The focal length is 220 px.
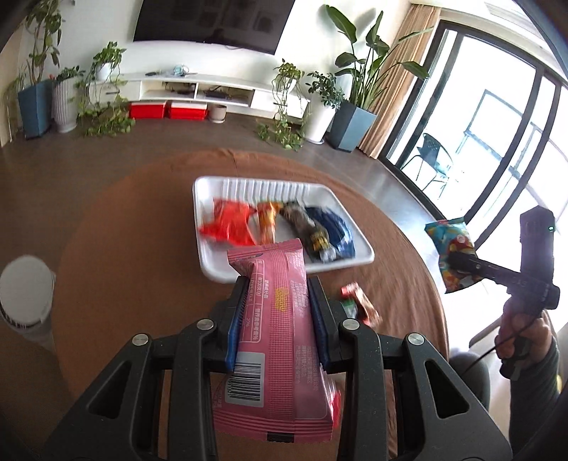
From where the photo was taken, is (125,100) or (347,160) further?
(347,160)

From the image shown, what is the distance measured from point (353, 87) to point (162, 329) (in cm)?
247.2

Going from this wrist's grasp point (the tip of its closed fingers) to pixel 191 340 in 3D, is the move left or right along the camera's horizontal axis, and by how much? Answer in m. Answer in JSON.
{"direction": "left", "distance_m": 0.030}

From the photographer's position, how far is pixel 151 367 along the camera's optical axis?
2.19 inches

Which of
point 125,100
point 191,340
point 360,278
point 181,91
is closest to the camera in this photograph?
point 191,340

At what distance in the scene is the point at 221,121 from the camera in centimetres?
189.1

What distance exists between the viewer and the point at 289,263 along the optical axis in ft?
0.402

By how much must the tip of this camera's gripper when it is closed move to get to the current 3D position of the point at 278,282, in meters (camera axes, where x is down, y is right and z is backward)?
(-0.007, 0.001, 0.022)

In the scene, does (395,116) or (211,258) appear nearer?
(211,258)

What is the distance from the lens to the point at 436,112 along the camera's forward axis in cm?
181.3

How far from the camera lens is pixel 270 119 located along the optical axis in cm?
214.3

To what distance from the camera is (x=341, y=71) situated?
1.834 meters

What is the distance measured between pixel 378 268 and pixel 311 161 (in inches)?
63.02

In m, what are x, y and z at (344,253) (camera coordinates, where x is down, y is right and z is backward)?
(0.044, 0.114, -0.355)

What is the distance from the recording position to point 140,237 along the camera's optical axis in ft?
0.960

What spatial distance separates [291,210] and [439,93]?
9.145 ft

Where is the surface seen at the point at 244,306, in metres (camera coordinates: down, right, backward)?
(0.037, -0.015, -0.097)

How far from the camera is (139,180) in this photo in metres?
0.374

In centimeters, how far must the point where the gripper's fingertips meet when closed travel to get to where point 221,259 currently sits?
17.7

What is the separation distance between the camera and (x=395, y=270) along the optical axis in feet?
1.354

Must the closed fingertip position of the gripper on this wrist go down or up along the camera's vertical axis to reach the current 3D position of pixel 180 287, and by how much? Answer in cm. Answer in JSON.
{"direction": "down", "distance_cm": 4.4}

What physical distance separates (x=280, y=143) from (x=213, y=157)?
152.0 cm

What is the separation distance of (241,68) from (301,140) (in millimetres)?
947

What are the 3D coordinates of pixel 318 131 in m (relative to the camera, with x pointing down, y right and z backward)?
(-0.989, 0.434, -2.086)

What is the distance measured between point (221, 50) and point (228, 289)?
215.9cm

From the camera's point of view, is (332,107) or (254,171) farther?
(332,107)

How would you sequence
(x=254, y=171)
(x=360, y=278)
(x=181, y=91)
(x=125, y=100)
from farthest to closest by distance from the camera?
(x=181, y=91) > (x=125, y=100) > (x=254, y=171) > (x=360, y=278)
